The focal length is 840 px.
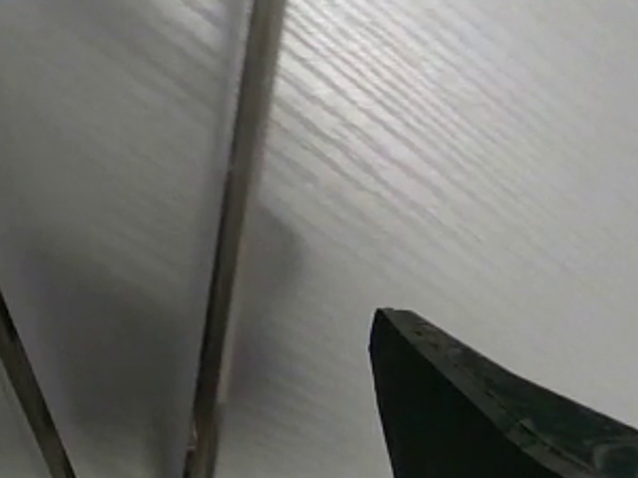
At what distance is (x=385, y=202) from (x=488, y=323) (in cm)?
3.8

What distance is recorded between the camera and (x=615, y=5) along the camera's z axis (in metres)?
0.184

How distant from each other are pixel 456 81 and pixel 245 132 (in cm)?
4.5

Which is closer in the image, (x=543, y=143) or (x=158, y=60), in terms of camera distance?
(x=158, y=60)

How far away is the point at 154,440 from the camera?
0.187 meters

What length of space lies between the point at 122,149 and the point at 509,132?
8.2cm

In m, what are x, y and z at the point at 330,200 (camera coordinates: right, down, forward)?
(0.002, -0.008, 0.181)

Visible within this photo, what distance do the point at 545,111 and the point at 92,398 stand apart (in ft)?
0.380

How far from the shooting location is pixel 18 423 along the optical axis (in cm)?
17.9

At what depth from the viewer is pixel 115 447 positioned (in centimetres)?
18.6

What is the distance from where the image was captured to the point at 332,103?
17.5 centimetres

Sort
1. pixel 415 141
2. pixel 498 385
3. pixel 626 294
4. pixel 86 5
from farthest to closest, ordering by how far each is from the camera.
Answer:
pixel 626 294 → pixel 415 141 → pixel 86 5 → pixel 498 385

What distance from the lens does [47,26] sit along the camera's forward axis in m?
0.157

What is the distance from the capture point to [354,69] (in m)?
0.174

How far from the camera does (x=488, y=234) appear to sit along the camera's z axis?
7.55 inches

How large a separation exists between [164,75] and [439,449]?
0.299 ft

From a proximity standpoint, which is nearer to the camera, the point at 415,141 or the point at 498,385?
the point at 498,385

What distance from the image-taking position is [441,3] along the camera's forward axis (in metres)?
0.175

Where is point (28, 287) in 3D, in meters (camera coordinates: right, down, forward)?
(-0.062, 0.010, 0.171)

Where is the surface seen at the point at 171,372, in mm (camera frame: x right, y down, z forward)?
(-33, 30, 184)

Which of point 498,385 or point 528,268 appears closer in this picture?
point 498,385

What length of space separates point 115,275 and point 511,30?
0.096m

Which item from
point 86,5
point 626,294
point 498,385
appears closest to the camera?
point 498,385
